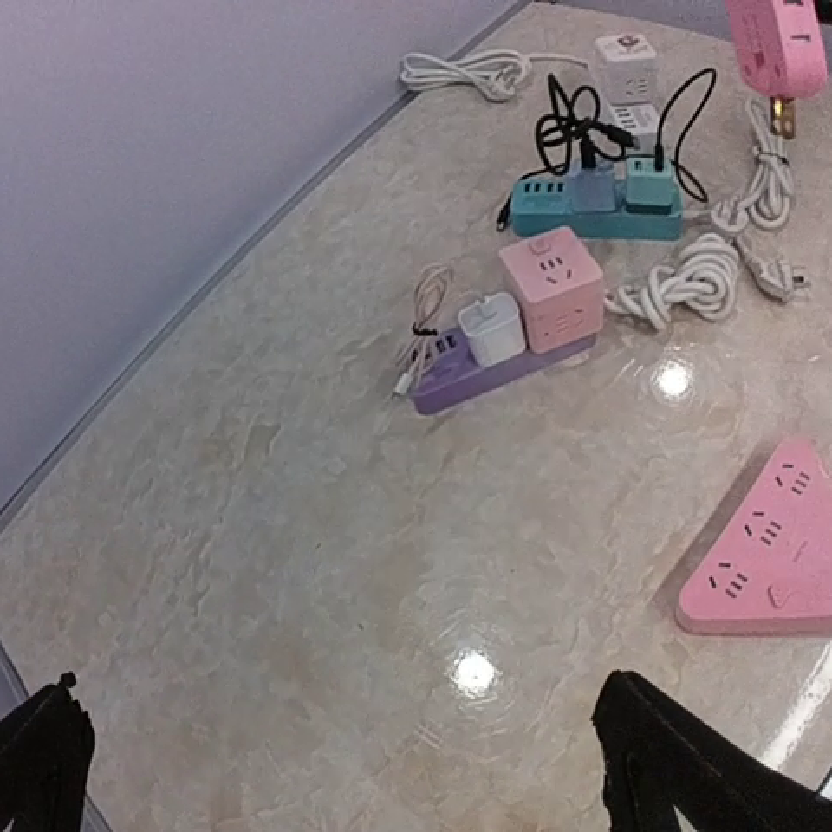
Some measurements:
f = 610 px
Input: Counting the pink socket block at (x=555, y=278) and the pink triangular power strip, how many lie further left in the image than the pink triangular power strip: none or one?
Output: one
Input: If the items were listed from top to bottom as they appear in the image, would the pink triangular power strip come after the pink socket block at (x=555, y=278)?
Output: yes
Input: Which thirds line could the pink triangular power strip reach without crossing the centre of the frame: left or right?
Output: right
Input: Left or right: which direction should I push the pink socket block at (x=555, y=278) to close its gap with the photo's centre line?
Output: left
